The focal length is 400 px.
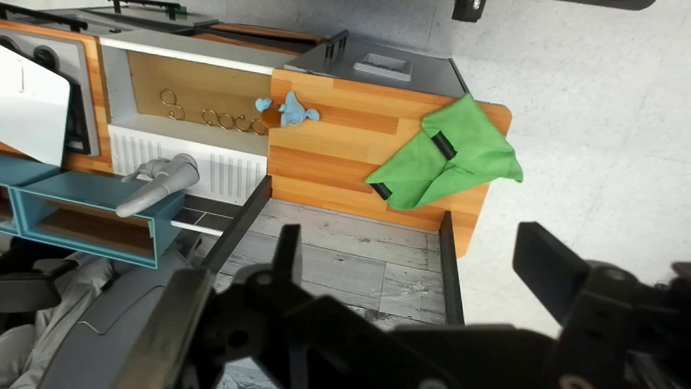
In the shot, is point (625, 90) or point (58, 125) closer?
point (58, 125)

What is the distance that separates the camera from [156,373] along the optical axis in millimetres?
80

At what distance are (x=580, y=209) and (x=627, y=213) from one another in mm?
136

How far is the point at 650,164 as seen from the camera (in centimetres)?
116.2

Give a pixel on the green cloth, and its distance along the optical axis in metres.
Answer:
(469,154), 0.625 metres

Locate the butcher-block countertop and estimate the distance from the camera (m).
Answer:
[334,148], 0.706 m

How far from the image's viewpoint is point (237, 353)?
113 millimetres

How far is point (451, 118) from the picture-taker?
0.623 meters

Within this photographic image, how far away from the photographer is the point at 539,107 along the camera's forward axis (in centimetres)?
115.1

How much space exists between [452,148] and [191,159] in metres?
0.489

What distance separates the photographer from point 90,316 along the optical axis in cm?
69.1

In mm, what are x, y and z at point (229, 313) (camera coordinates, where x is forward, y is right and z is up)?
(109, -32, -32)

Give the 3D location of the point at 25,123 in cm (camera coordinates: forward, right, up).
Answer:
(76.9, -62.0, 13.9)

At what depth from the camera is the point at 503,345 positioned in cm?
9.0

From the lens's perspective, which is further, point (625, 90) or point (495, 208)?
point (495, 208)

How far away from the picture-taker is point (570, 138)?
3.836 ft

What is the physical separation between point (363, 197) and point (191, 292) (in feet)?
2.085

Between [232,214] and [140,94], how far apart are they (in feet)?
1.113

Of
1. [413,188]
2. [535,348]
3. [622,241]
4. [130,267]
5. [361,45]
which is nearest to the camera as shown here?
[535,348]
